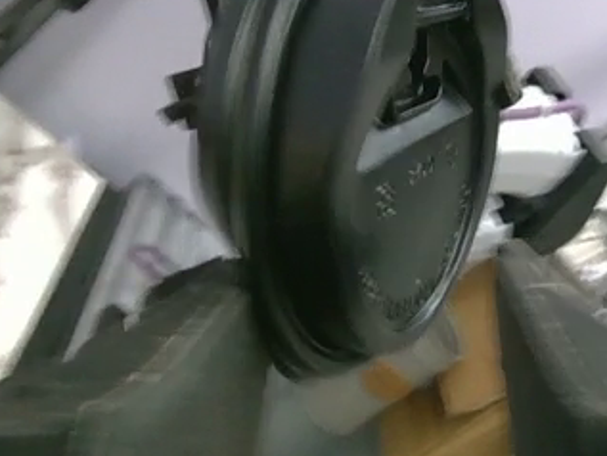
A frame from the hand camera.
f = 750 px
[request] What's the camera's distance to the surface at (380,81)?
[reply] Along the camera's viewing axis, the surface at (380,81) is 116 mm out.
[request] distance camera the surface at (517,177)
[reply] Seen from the camera, the surface at (517,177) lies at a depth of 477 mm.
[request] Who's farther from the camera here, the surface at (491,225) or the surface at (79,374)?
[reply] Depth comparison of the surface at (491,225) and the surface at (79,374): the farther is the surface at (491,225).
